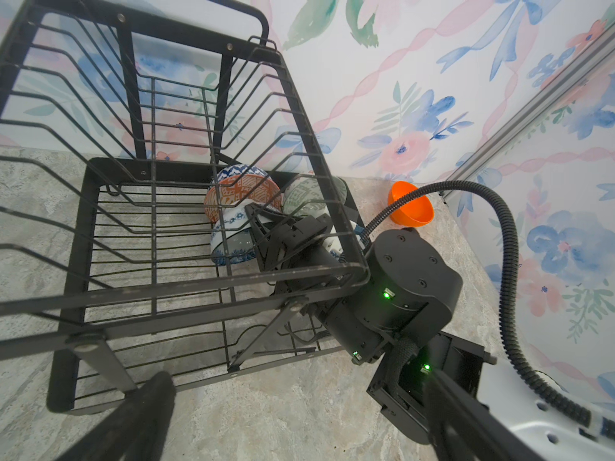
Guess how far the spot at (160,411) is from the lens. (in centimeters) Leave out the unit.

8.1

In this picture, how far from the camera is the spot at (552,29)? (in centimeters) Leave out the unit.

49.3

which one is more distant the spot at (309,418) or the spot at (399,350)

spot at (309,418)

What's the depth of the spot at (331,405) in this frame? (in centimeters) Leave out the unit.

35.4

